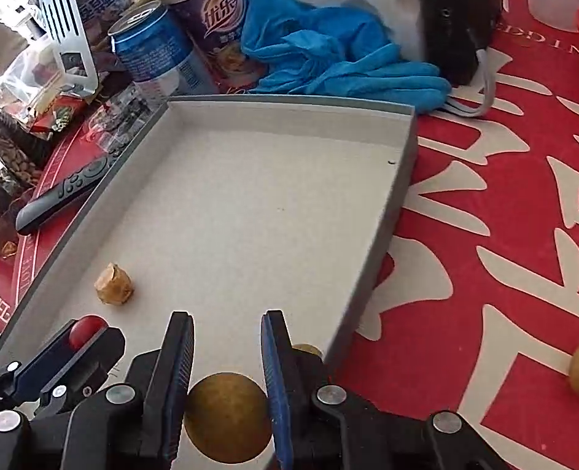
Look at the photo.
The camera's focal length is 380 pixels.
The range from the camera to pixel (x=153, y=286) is 229 mm.
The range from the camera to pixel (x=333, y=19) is 261 mm.
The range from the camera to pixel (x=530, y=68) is 245 mm.
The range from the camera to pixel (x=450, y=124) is 238 mm.
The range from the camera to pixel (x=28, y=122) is 407 mm.
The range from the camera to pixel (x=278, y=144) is 269 mm.
